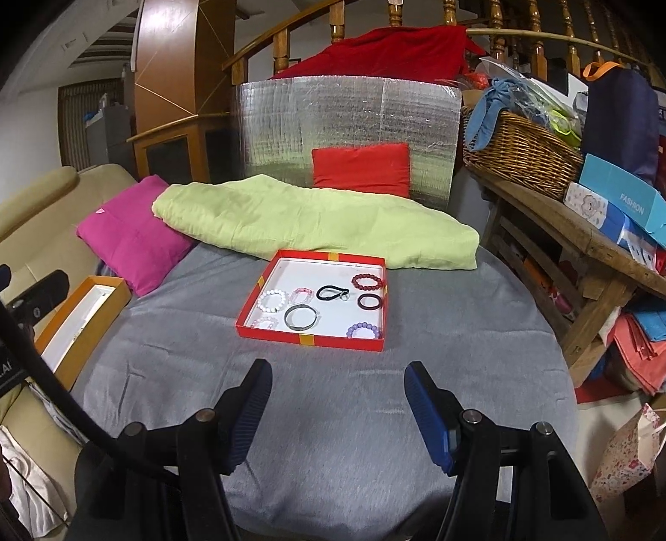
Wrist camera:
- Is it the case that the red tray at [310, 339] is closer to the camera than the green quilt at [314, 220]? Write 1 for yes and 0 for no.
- 1
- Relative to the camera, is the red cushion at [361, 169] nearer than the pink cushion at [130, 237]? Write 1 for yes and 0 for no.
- 0
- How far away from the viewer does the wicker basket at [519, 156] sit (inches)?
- 23 in.
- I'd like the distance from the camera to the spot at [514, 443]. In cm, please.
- 6 cm.
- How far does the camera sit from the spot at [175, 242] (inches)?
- 26 in.
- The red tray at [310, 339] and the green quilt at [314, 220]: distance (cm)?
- 34 cm.
